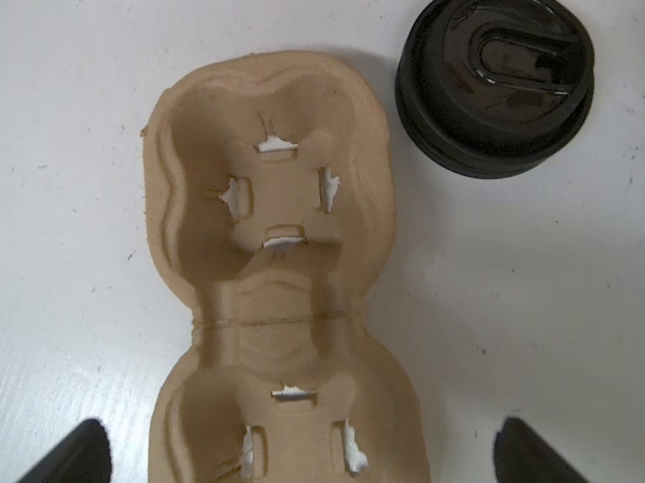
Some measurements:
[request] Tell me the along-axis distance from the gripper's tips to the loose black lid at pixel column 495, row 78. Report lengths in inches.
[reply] around 5.4 inches
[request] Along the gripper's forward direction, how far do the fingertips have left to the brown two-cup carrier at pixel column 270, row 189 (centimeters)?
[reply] around 14.7 centimeters
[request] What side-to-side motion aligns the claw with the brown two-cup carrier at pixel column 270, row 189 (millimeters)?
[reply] left 13 millimeters
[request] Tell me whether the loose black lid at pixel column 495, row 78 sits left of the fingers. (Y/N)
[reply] N
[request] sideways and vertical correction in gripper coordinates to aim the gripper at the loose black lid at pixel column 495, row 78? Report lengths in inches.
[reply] right 3.5 inches / up 1.7 inches
